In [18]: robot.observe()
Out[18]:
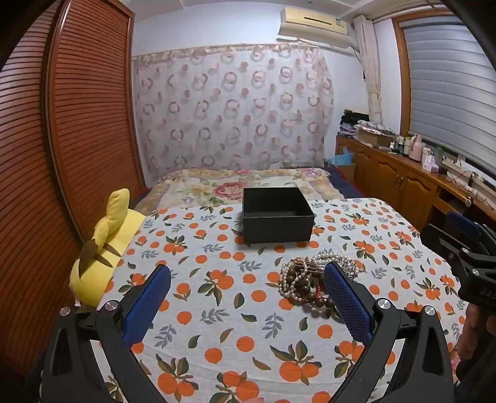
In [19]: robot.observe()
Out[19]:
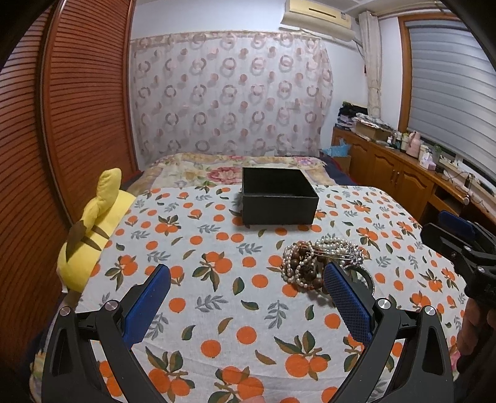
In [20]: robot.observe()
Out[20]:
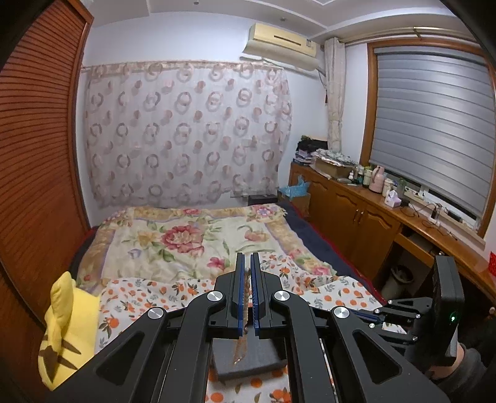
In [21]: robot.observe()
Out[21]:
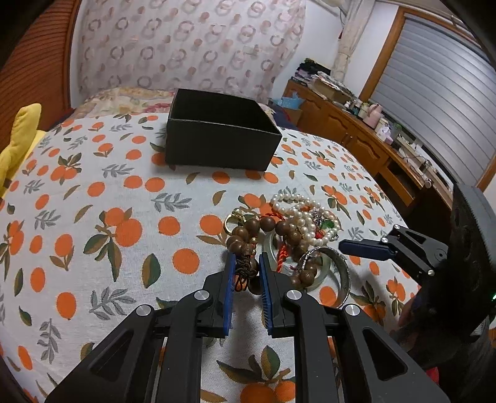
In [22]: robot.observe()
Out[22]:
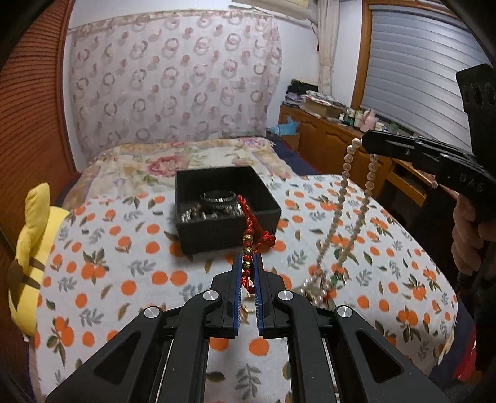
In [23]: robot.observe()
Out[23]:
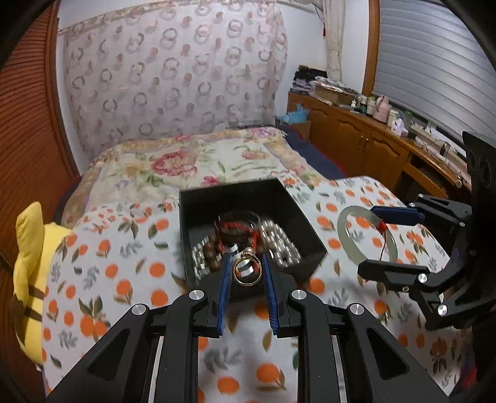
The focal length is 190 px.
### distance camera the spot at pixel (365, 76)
The range from the camera to the spot at pixel (365, 76) is 1260 millimetres.

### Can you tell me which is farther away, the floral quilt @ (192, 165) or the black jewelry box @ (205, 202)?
From the camera's viewpoint, the farther of the floral quilt @ (192, 165) and the black jewelry box @ (205, 202) is the floral quilt.

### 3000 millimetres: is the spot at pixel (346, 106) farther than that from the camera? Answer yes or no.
no

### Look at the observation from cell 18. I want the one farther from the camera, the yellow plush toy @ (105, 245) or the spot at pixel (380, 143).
When the yellow plush toy @ (105, 245) and the spot at pixel (380, 143) are compared by camera distance, the farther is the spot at pixel (380, 143).

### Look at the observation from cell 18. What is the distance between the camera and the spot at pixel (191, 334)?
The spot at pixel (191, 334) has a depth from the camera of 195 millimetres.

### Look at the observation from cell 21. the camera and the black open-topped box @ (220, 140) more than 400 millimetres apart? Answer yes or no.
no

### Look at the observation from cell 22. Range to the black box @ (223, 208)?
The black box @ (223, 208) sits 284 millimetres from the camera.

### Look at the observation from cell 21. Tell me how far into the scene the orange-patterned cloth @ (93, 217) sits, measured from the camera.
Relative to the camera, the orange-patterned cloth @ (93, 217) sits at a depth of 129 millimetres.

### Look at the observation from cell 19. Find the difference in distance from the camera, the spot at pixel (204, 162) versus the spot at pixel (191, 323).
Relative to the camera, the spot at pixel (204, 162) is deeper than the spot at pixel (191, 323) by 1197 millimetres.

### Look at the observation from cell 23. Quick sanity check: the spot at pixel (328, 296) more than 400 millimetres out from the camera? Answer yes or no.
no

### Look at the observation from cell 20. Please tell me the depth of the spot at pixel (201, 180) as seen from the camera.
Seen from the camera, the spot at pixel (201, 180) lies at a depth of 2030 millimetres.

